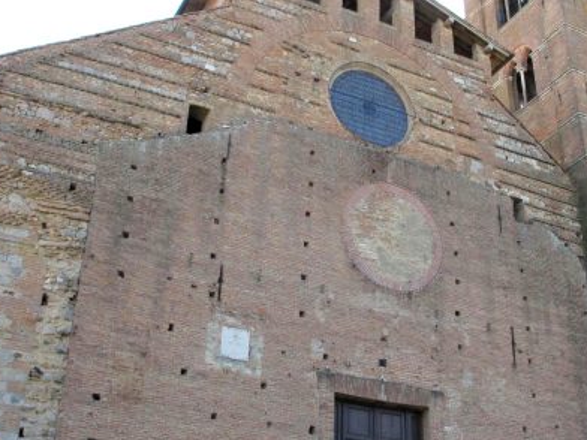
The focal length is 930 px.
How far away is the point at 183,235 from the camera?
1616cm

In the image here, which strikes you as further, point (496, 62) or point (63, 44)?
point (496, 62)

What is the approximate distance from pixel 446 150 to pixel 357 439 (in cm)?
700

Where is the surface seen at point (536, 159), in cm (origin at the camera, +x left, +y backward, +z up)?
(-575, -2186, 143)

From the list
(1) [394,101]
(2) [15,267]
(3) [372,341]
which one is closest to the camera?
(2) [15,267]

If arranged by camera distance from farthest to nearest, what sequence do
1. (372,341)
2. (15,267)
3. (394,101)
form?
(394,101) → (372,341) → (15,267)

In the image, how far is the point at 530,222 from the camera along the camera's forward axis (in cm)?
2059

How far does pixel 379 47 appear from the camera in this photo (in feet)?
68.6

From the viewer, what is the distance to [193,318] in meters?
15.6

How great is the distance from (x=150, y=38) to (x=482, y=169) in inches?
310

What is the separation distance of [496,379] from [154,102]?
8.39 metres

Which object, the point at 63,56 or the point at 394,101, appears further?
the point at 394,101

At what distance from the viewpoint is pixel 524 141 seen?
21.9m

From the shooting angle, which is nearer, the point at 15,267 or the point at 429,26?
the point at 15,267

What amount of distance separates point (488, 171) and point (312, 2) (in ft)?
18.1

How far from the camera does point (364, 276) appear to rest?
1772 cm

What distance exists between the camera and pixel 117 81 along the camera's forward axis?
56.1 feet

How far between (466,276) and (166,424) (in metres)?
7.25

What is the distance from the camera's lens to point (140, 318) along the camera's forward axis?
1514 centimetres

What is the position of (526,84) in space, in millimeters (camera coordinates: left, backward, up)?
(-6508, -25773, 3787)

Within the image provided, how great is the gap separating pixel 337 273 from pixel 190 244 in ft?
9.66

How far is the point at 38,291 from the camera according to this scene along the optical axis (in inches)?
573

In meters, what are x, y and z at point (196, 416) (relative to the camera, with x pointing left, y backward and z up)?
(1.51, -14.91, -3.09)
